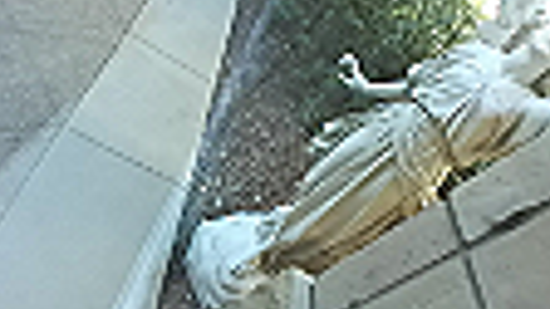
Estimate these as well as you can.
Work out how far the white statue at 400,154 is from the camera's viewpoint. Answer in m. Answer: 1.119 m from the camera.
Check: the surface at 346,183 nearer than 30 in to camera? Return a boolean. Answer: false
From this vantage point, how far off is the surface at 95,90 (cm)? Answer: I'd estimate 160.5 cm.
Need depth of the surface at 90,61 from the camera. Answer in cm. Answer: 162.2 cm from the camera.
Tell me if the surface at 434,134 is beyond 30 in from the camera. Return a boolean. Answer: true
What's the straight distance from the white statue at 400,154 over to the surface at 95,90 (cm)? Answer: I'd say 110.3 cm.
